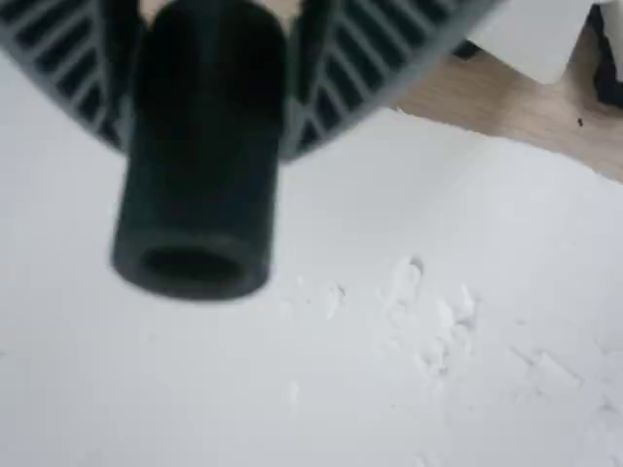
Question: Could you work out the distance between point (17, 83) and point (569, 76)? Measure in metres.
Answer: 0.298 metres

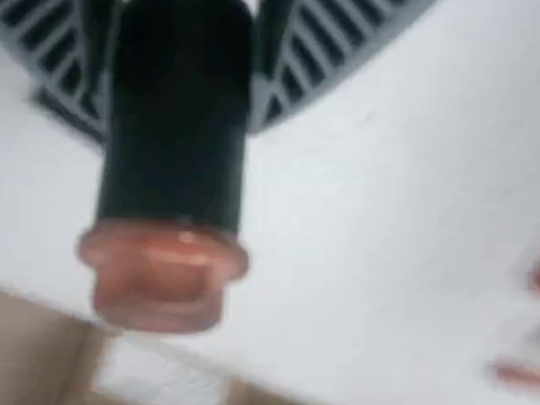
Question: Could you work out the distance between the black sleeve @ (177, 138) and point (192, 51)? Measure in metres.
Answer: 0.025 metres

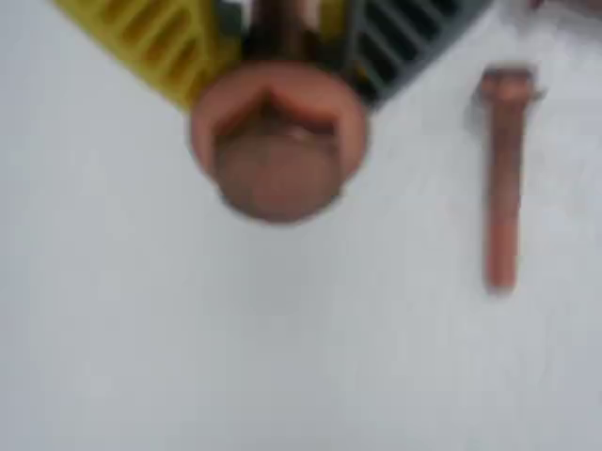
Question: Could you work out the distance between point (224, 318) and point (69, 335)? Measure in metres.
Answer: 0.097 metres

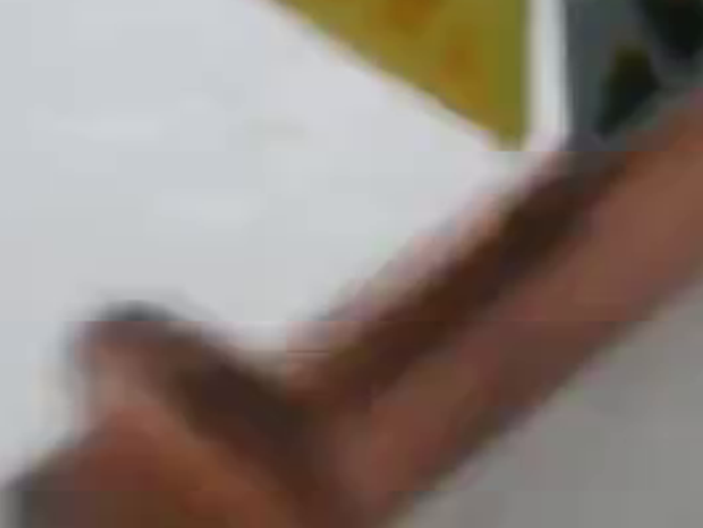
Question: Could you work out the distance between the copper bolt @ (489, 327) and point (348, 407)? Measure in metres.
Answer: 0.017 metres

